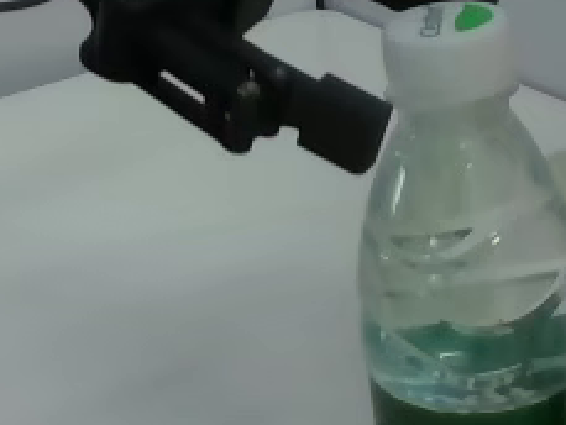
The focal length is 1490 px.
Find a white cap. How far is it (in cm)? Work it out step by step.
Location: (451, 50)
Endpoints: (387, 62), (510, 47)
Apparent span = √((510 − 387)² + (62 − 47)²) = 124 px
Actual span ≈ 3.0 cm
Depth = focal length × actual span ÷ apparent span = 1490 × 3.0 ÷ 124 = 36.0 cm
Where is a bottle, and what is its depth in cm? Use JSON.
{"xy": [470, 273], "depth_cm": 37.6}
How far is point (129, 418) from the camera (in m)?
0.566
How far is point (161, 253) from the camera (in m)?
0.692
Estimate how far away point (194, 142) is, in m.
0.813
